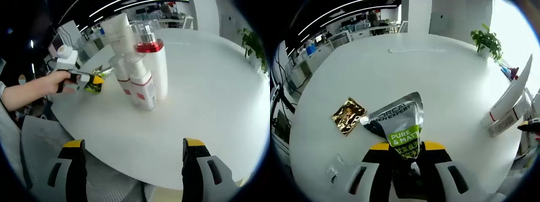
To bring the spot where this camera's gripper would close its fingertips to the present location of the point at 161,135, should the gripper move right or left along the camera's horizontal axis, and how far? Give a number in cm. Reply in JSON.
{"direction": "right", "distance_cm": 4.2}

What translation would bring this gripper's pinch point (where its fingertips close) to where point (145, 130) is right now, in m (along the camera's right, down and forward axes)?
(0.013, 0.002, 0.045)

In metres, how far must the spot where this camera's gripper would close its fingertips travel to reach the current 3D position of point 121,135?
0.066

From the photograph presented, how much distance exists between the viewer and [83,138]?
0.202 m

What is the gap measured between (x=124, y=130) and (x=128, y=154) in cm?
5.2

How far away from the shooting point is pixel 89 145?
0.185 m

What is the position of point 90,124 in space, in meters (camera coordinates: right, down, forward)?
(-0.120, 0.065, 0.222)

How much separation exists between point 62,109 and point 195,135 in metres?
0.502

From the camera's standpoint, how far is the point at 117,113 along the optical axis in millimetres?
218

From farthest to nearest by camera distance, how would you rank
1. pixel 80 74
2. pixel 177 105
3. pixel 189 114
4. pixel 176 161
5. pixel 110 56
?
pixel 110 56, pixel 80 74, pixel 177 105, pixel 189 114, pixel 176 161

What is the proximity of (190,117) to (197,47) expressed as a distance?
0.400 meters

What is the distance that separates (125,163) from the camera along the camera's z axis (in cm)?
14.1

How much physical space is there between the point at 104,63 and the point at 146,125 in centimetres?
42.1

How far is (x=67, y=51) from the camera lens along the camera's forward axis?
17.4cm

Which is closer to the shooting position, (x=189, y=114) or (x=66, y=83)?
(x=189, y=114)

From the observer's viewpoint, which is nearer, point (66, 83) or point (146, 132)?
point (146, 132)

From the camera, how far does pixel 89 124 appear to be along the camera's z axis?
0.737 ft

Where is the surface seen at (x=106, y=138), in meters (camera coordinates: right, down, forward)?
(-0.063, 0.086, 0.185)

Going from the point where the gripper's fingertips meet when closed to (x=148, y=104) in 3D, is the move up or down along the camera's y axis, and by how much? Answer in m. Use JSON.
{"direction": "up", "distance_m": 0.049}

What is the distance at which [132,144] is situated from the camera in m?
0.162

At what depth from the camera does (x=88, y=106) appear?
270 millimetres

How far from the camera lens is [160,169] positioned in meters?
0.117

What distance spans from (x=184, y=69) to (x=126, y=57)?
0.209 metres

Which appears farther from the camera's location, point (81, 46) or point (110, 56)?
point (81, 46)

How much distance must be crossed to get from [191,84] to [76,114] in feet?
1.237

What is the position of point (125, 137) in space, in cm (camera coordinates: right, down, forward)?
(-1.8, 7.5, 17.6)

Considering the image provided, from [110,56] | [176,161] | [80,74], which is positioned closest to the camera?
[176,161]
